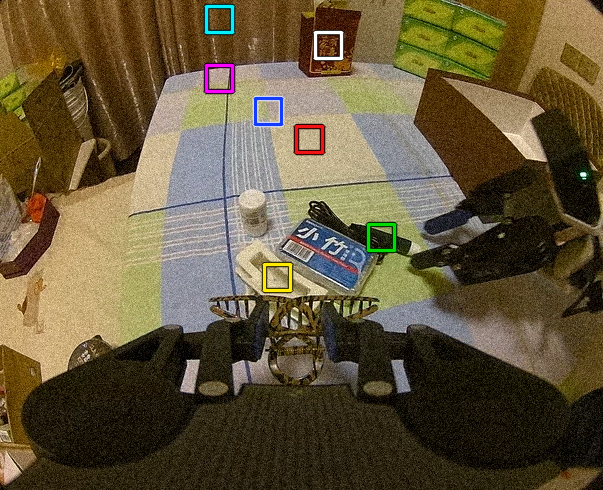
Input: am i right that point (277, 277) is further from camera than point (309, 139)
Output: no
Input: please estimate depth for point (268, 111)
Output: 0.444 meters
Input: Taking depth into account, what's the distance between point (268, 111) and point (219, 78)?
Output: 0.207 meters
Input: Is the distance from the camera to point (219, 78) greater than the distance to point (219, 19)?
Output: no
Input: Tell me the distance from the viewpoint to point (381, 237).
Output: 0.281 meters
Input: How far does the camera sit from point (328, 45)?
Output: 0.479 meters
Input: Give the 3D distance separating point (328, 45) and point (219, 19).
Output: 0.970 meters
